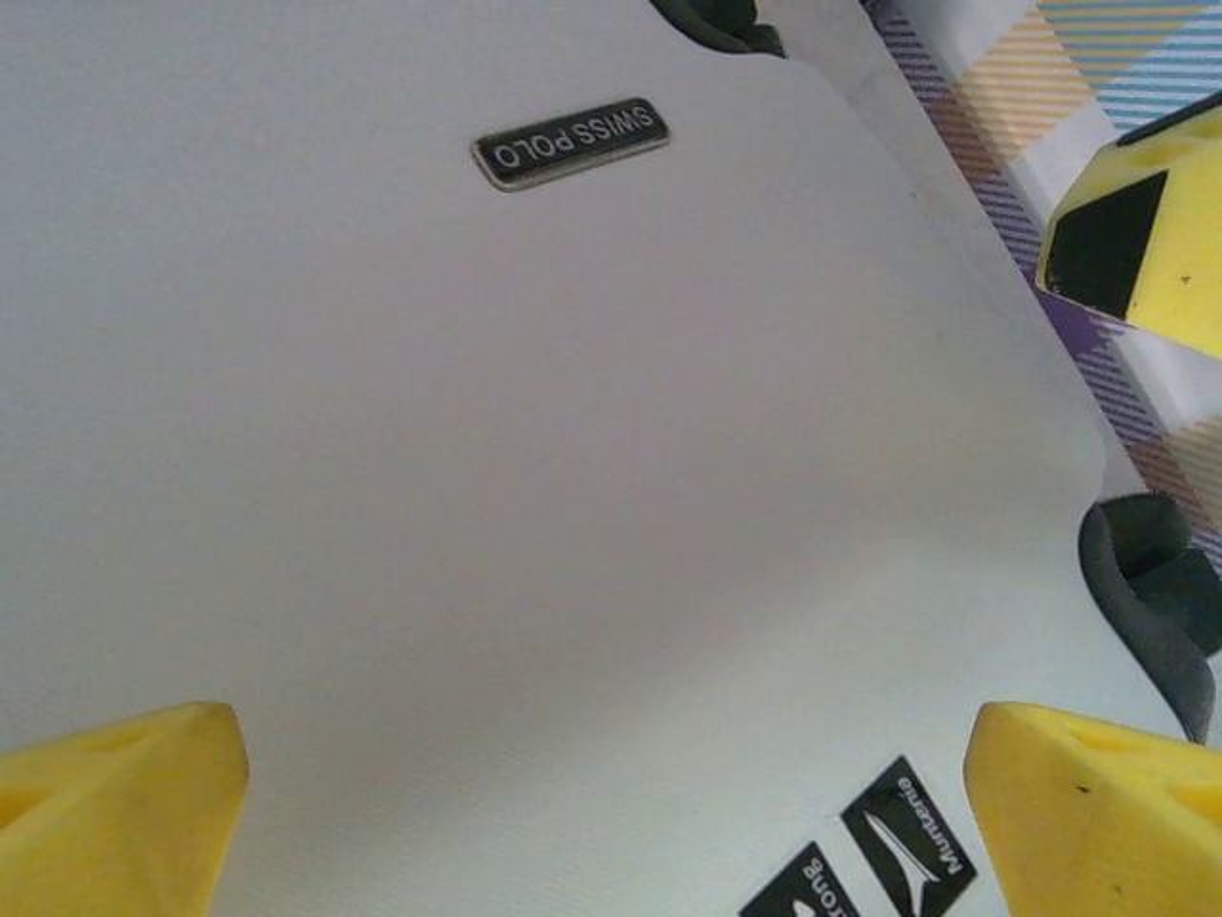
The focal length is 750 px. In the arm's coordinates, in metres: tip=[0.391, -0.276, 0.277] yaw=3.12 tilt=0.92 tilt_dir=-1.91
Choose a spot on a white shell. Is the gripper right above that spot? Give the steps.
White shell: pixel (478, 440)
Where the gripper would land: (516, 754)
Gap right in the image ≈ -0.009 m
Gap up in the image ≈ 0.056 m
Image right, in the arm's axes = (cos(yaw), sin(yaw)) = (cos(3.12), sin(3.12)) = (-1.000, 0.022)
Image up, in the arm's axes = (-sin(yaw), cos(yaw)) = (-0.022, -1.000)
Move = gap right × image right + gap up × image up = -0.009 × (-1.000, 0.022) + 0.056 × (-0.022, -1.000) = (0.008, -0.056) m
Target = tip + move = (0.391, -0.276) + (0.008, -0.056) = (0.399, -0.332) m
Distance to move = √(0.008² + (-0.056)²) = 0.057 m
Lined up (within 0.02 m)? 0.057 ≥ 0.02, so no
